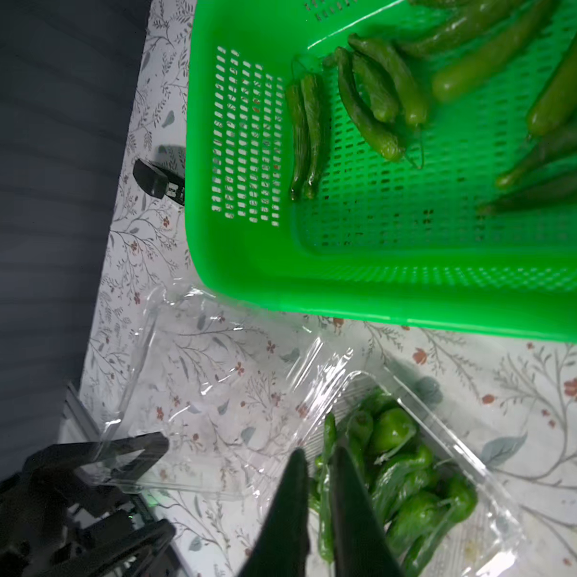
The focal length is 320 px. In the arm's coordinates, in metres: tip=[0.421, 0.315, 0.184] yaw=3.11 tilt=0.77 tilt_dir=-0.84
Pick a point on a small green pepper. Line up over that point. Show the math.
Small green pepper: at (377, 49)
Spot straight below the gripper: (324, 467)
Error right in the picture ≈ -0.042 m (as if seen from straight overhead; perspective puts the point's pixel right of the landing spot)
Error up in the picture ≈ 0.224 m
Picture right, in the arm's axes = (cos(yaw), sin(yaw)) = (cos(3.11), sin(3.11)) = (-1.000, 0.032)
Picture up, in the arm's axes = (-sin(yaw), cos(yaw)) = (-0.032, -1.000)
Move = error right · picture right + error up · picture up = -0.042 · (-1.000, 0.032) + 0.224 · (-0.032, -1.000) = (0.035, -0.225) m
New position = tip + move = (0.421, 0.315) + (0.035, -0.225) = (0.456, 0.090) m
Distance to move = √(0.035² + (-0.225)²) = 0.228 m
Lined up already (within 0.02 m)? 0.228 ≥ 0.02, so no
